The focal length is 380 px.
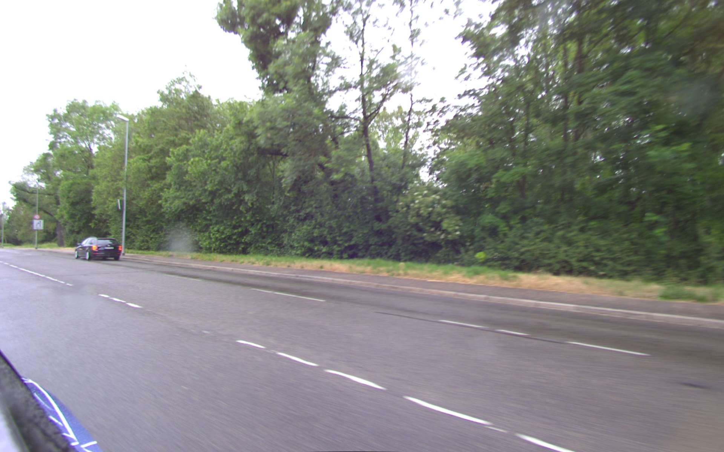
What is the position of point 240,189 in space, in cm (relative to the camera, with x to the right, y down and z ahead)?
(-696, -208, 2256)

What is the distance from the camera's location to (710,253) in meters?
11.4

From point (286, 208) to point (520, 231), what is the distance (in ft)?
42.7

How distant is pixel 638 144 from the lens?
987 cm

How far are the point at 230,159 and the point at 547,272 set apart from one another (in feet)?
59.0

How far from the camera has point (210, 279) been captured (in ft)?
46.4

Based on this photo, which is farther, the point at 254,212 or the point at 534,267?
the point at 254,212

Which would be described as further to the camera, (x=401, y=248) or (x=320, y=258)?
(x=320, y=258)

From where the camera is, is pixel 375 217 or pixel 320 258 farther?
pixel 320 258

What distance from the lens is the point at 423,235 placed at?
622 inches

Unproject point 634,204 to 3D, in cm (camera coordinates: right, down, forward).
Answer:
(867, -61, 1174)

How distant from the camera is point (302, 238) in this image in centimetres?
2048

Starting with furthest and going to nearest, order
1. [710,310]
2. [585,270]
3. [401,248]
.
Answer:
1. [401,248]
2. [585,270]
3. [710,310]

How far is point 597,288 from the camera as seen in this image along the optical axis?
1001cm

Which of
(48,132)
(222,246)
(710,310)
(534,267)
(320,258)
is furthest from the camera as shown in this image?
(48,132)

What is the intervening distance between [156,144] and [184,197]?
7.91 meters

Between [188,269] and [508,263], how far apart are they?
15.5 metres

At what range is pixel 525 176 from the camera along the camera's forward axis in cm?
1250

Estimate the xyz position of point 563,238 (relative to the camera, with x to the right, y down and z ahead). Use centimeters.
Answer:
(693, 46, 1258)

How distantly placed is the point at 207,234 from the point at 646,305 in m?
23.6

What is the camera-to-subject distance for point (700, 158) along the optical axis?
11.2m

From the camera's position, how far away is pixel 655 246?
1125 cm

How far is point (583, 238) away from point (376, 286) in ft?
22.2
